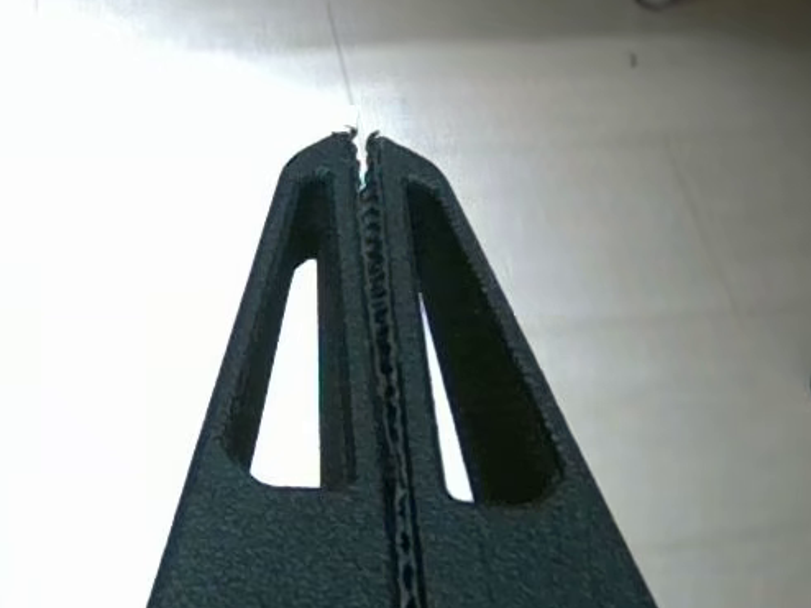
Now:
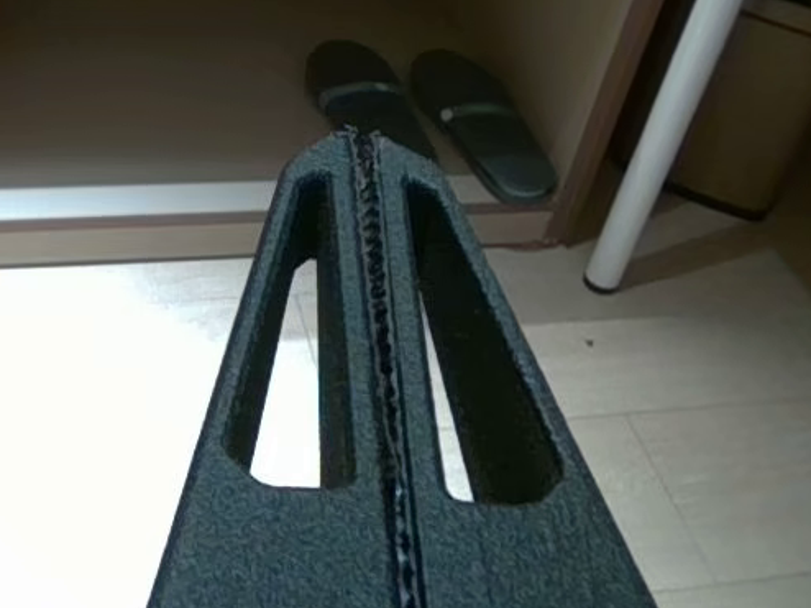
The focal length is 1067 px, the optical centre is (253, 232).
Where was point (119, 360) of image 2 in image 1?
[139, 70]
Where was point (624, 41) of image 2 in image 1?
out of view
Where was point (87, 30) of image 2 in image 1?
out of view
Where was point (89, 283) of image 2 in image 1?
out of view
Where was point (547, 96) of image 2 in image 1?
out of view
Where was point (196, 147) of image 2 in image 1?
out of view
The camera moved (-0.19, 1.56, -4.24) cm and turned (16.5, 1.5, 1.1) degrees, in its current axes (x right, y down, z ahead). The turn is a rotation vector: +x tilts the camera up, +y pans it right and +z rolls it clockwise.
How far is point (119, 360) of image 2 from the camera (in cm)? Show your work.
Same point in image 1: (139, 70)
Lens distortion: small
Without the rotation = (139, 70) rotated by (-16.5, -1.5, -1.1) degrees = (111, 382)
Disparity in y = 382 - 360 = 22 px
Pixels from centre = 382 - 232 = 150 px
Depth = (focal length * move down - pixels from centre * move ahead) / disparity = (1067 * 1.56 - 150 * (-4.24)) / 22 = (1664.52 - (-636)) / 22 = 2300.52 / 22 = 104.6 cm
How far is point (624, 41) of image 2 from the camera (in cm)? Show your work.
Same point in image 1: out of view, so can't triangulate
Depth by eye: about 108.5 cm
